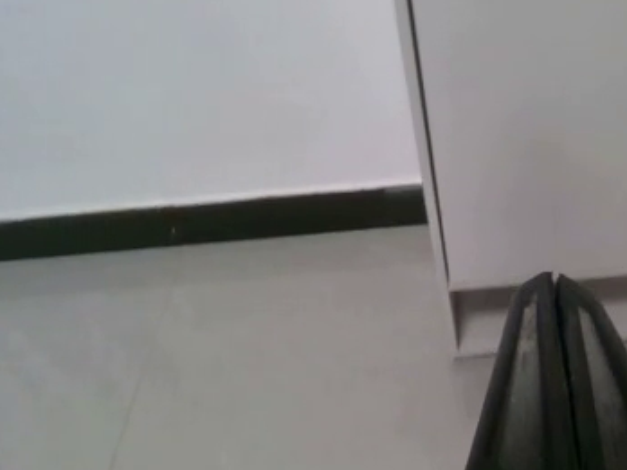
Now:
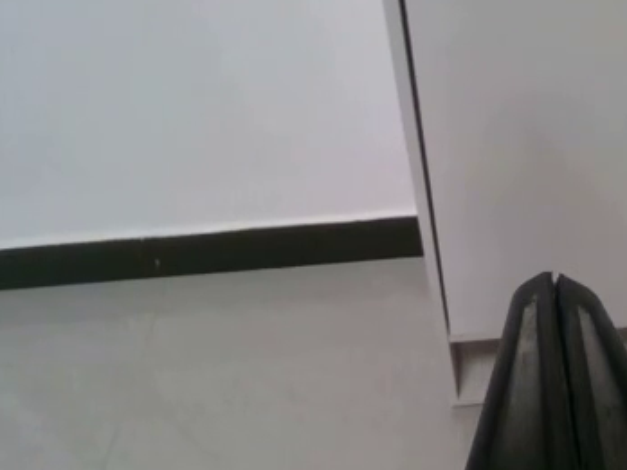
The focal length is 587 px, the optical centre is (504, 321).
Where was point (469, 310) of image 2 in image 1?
[469, 261]
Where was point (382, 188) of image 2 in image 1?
[388, 158]
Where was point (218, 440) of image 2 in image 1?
[236, 391]
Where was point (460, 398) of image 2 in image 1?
[460, 350]
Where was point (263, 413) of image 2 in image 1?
[277, 366]
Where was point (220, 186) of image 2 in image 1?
[234, 156]
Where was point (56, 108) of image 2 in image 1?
[83, 82]
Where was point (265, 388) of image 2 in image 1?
[278, 344]
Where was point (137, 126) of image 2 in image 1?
[158, 99]
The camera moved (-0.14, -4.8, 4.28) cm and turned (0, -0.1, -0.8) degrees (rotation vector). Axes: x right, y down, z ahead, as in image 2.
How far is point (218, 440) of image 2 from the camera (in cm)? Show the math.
Same point in image 1: (236, 391)
Lens distortion: small
Corrected for the turn = (236, 391) rotated by (0, 0.1, 0.8) degrees = (236, 387)
Disparity in y = 387 − 440 = -53 px
Pixels from centre = 387 − 321 = 66 px
Depth = (focal length × move down − pixels from centre × move ahead) ÷ disparity = (587 × (-4.8) − 66 × 4.28) ÷ (-53) = (-2817.6 − 282.48) ÷ (-53) = -3100.08 ÷ (-53) = 58.5 cm
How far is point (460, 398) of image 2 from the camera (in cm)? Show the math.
Same point in image 1: (460, 350)
Lens distortion: small
Corrected for the turn = (460, 350) rotated by (0, 0.1, 0.8) degrees = (461, 349)
Disparity in y = 349 − 398 = -49 px
Pixels from centre = 349 − 321 = 28 px
Depth = (focal length × move down − pixels from centre × move ahead) ÷ disparity = (587 × (-4.8) − 28 × 4.28) ÷ (-49) = (-2817.6 − 119.84) ÷ (-49) = -2937.44 ÷ (-49) = 59.9 cm
